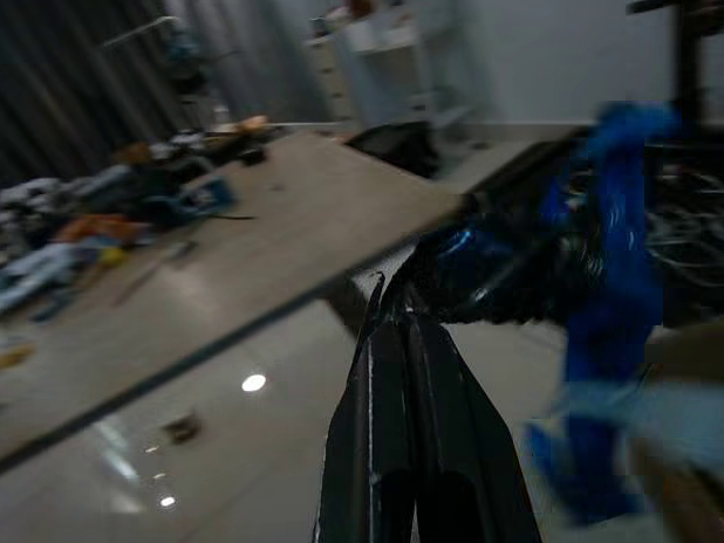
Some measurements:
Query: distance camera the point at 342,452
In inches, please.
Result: ~2.7 in
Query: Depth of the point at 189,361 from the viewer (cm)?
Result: ~42.8 cm
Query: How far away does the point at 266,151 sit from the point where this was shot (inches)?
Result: ~41.0 in
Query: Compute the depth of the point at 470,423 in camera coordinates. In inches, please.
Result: ~2.8 in
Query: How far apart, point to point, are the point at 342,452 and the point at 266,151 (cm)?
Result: ~103.5 cm
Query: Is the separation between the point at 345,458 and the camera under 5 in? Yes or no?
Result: yes
